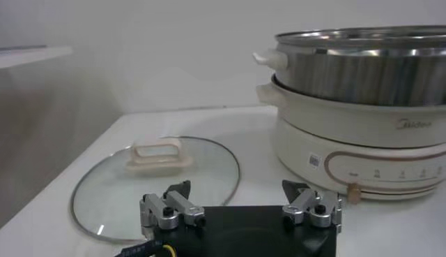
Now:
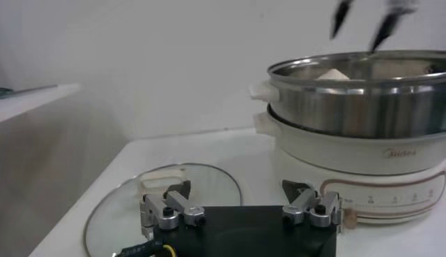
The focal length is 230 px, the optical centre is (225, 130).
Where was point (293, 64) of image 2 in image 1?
[302, 36]
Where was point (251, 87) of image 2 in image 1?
[257, 54]
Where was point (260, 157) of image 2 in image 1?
[260, 134]
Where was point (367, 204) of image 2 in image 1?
[373, 178]
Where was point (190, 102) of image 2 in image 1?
[189, 76]
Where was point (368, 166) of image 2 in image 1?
[377, 137]
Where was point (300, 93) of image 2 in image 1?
[310, 56]
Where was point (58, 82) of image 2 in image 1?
[49, 46]
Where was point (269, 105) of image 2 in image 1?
[274, 76]
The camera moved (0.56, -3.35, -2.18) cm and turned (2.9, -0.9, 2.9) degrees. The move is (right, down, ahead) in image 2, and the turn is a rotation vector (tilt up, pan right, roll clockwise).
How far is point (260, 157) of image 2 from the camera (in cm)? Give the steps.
In image 1: (260, 134)
Lens distortion: small
With the camera's turn undone = (260, 134) rotated by (-2.9, 0.9, -2.9) degrees = (264, 144)
Disparity in y = 144 - 157 = -13 px
Pixels from centre = 144 - 130 = 14 px
Depth = (focal length · move down - pixels from centre · move ahead) / disparity = (230 · (-3.35) - 14 · (-2.18)) / (-13) = (-770.5 - (-30.52)) / (-13) = -739.98 / (-13) = 56.9 cm
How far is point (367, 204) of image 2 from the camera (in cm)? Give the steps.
In image 1: (373, 178)
Lens distortion: small
With the camera's turn undone = (373, 178) rotated by (-2.9, 0.9, -2.9) degrees = (382, 183)
Disparity in y = 183 - 204 = -21 px
Pixels from centre = 183 - 130 = 53 px
Depth = (focal length · move down - pixels from centre · move ahead) / disparity = (230 · (-3.35) - 53 · (-2.18)) / (-21) = (-770.5 - (-115.54)) / (-21) = -654.96 / (-21) = 31.2 cm
